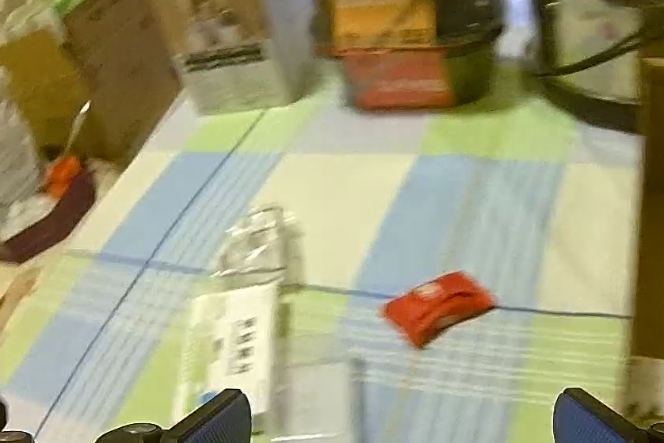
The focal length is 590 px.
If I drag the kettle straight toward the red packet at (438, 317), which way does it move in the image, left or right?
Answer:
left
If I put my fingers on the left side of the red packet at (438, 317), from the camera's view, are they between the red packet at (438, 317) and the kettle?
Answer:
no
